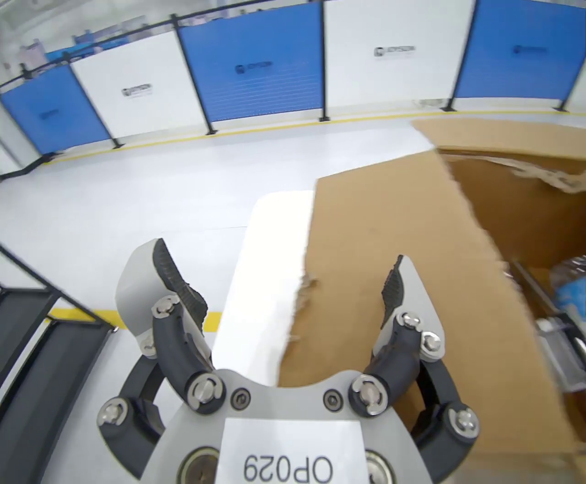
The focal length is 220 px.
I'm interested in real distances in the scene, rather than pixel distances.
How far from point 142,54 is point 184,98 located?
22.85 inches

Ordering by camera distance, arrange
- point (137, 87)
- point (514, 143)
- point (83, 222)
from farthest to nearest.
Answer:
point (137, 87), point (83, 222), point (514, 143)

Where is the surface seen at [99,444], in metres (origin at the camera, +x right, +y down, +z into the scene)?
(-0.708, 0.749, 0.746)

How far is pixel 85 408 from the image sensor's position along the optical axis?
82.9 cm

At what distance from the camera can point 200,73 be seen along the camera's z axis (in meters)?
2.349

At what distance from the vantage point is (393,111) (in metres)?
2.589

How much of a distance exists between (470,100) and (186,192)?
336.7cm

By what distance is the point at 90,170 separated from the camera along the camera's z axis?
2520 millimetres

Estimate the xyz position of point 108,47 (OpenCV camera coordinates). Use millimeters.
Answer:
(-1966, -2226, 2202)

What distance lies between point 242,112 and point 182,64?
0.787 metres

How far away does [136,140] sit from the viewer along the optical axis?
2952mm

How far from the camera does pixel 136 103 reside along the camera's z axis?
2.601 m

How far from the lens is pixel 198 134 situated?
9.341ft

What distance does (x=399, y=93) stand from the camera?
243.8cm

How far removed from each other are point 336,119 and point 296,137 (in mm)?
666

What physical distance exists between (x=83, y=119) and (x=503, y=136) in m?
4.231

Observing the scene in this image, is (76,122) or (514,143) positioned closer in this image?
(514,143)

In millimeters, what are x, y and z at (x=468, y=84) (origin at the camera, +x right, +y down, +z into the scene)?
(2081, -1857, 2296)

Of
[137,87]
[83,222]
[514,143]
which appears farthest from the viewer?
[137,87]

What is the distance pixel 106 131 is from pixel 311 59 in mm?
2840

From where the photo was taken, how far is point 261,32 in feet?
6.832

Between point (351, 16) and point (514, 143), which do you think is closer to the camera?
point (514, 143)
